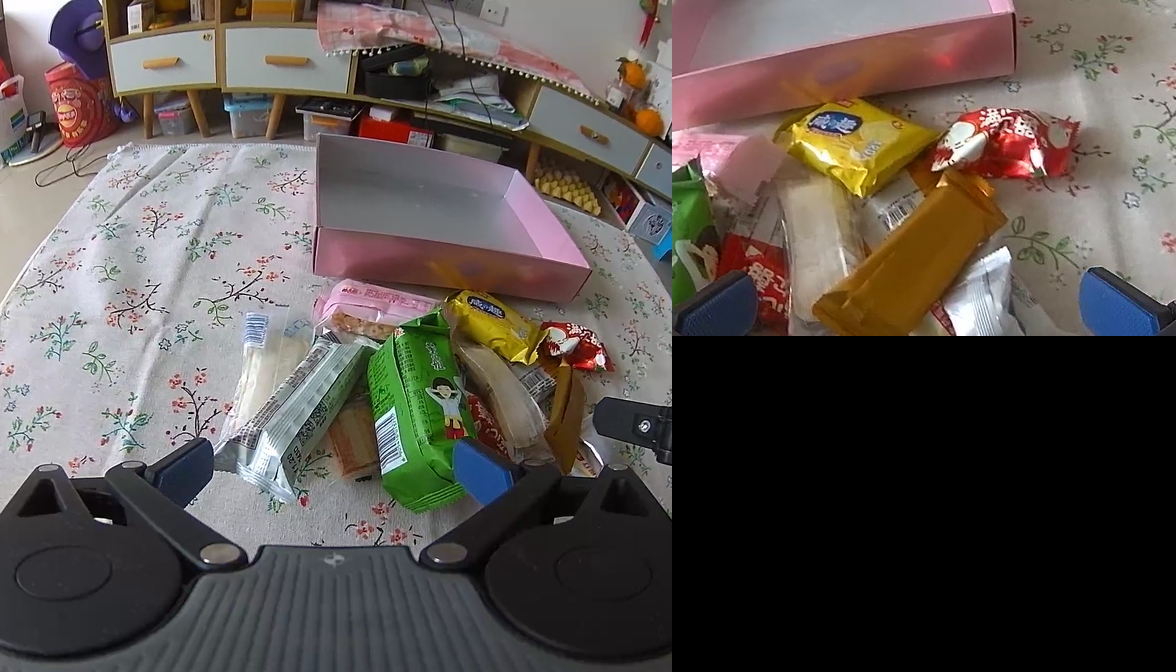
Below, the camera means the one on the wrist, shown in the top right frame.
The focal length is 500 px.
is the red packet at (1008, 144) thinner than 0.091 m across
yes
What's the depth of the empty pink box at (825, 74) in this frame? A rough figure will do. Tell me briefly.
Around 0.29 m.
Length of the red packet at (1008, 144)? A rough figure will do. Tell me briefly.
close to 0.07 m
